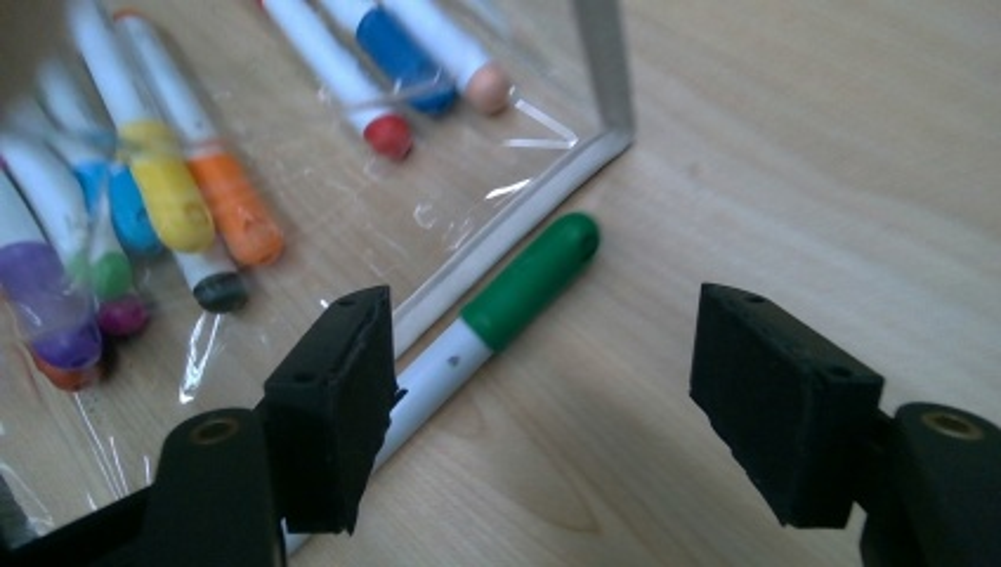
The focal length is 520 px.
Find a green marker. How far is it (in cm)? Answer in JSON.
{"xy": [546, 265], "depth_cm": 14.3}
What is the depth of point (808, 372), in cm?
6.8
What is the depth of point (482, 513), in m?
0.14
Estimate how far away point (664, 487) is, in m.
0.14
